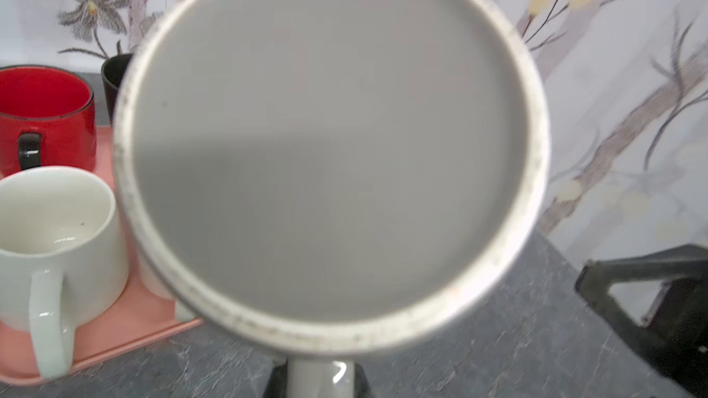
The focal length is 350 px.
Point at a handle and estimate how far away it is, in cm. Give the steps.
Position in the image: (54, 333)
Opposite edges: (41, 270), (61, 376)
Apparent size = sqrt((61 - 41)**2 + (376 - 270)**2) = 108 px
Real size ~ 6.6 cm
Depth = focal length * real size / apparent size = 350 * 6.6 / 108 = 21.4 cm
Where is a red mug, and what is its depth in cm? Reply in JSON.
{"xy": [33, 102], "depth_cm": 35.0}
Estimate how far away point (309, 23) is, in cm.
6.9
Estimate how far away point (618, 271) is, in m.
0.163
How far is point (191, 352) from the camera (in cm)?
29.2
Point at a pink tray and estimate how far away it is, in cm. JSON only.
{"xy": [136, 322], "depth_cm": 29.1}
